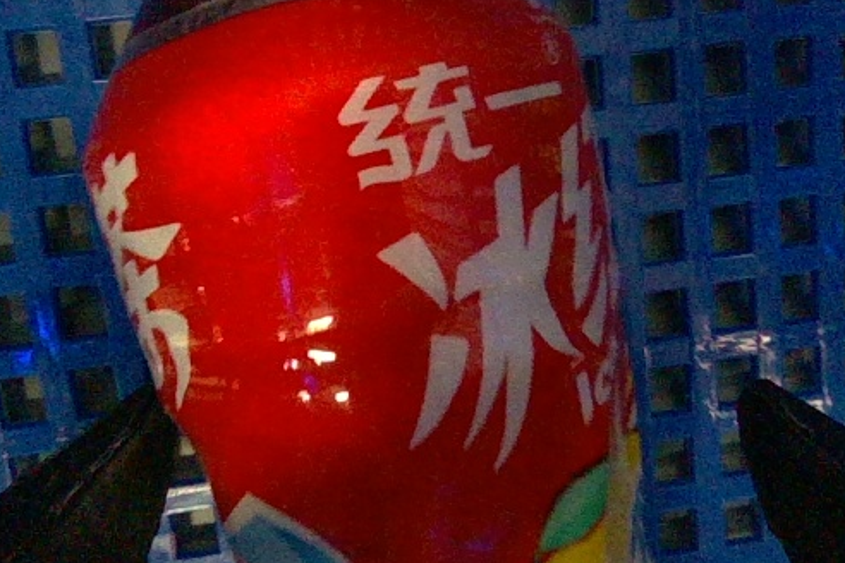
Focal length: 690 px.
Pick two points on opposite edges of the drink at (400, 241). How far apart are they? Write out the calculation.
Actual size ≈ 5.5 cm
Edges: (121, 282), (607, 211)
Size in the image = √((607 - 121)² + (282 - 211)²) = 491 px
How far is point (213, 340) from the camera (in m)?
0.07
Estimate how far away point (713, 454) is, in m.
0.14
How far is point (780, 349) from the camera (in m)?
0.14
